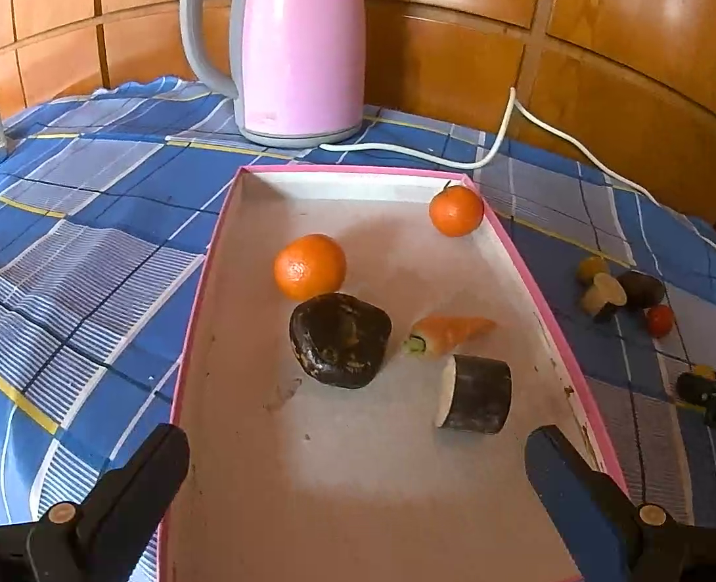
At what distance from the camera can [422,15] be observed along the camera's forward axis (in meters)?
0.436

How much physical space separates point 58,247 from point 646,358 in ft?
1.520

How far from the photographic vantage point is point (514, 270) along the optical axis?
239 mm

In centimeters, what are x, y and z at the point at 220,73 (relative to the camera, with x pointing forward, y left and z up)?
(35.3, 13.9, 22.4)

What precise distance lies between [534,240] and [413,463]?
0.233m

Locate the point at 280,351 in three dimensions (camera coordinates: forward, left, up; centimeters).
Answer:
(20.7, 4.1, -3.1)

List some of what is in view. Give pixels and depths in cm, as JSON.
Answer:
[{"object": "pink kettle", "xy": [299, 33], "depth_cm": 32.0}, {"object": "dark lumpy fruit", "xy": [339, 340], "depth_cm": 18.3}, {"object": "pink-rimmed white tray", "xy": [201, 309], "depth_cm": 19.4}]

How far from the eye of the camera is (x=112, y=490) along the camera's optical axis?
6.7 cm

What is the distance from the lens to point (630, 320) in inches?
10.47

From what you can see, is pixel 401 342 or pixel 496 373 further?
pixel 401 342

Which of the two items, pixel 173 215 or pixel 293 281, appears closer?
pixel 293 281

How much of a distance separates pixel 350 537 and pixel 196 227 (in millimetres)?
241

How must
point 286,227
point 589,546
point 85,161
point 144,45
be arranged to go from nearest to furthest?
point 589,546, point 286,227, point 85,161, point 144,45

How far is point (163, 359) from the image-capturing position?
195mm

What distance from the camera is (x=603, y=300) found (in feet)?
0.818

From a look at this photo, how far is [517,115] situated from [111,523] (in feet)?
1.862

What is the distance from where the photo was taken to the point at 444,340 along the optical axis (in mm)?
200

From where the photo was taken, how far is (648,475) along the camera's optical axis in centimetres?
16.7
